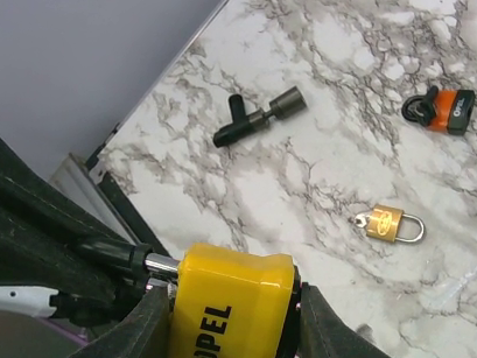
(1) Could you tell me whether the brass padlock would fit into a gap 17 mm wide? Reply YES or NO.
Solution: NO
(2) The brass padlock — how long is it? Tell me briefly.
Solution: 73 mm.
